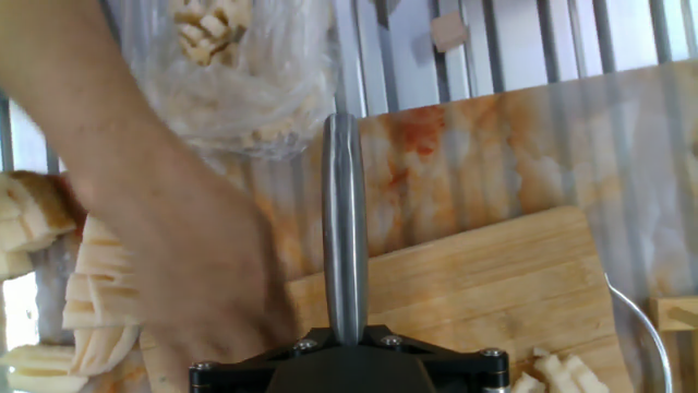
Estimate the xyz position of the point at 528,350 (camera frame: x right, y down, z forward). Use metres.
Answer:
(0.122, 0.103, 0.346)

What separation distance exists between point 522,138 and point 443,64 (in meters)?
0.082

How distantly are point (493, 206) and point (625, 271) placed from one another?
0.340ft

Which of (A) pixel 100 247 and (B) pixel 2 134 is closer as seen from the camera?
(A) pixel 100 247

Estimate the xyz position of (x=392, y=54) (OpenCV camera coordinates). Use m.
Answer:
(0.030, -0.116, 0.384)

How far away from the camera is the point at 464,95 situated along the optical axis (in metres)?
0.377

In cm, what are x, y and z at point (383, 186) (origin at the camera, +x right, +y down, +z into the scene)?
(2.3, -1.3, 37.8)

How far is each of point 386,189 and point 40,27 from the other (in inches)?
9.37

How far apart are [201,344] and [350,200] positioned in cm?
13.4

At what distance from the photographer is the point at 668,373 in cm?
34.2

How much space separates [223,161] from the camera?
0.386 metres

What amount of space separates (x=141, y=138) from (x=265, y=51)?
131 millimetres

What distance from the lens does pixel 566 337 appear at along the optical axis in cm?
34.4

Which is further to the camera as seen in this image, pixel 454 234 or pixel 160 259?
pixel 454 234

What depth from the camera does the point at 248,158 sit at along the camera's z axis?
389 millimetres

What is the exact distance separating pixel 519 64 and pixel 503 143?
61 millimetres

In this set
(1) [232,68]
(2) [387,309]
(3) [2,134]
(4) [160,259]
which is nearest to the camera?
(4) [160,259]

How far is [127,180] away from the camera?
228mm

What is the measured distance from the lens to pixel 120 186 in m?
0.228

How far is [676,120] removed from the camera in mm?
358

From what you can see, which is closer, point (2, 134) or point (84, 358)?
point (84, 358)

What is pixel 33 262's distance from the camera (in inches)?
15.88

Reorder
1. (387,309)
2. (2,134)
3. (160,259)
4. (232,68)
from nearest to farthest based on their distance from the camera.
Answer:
(160,259), (232,68), (387,309), (2,134)
